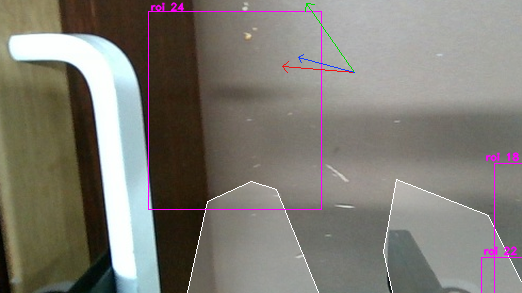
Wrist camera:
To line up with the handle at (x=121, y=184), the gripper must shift left.
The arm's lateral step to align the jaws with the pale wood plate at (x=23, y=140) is 72 millimetres to the left.
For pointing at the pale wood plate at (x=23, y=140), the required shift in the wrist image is up.
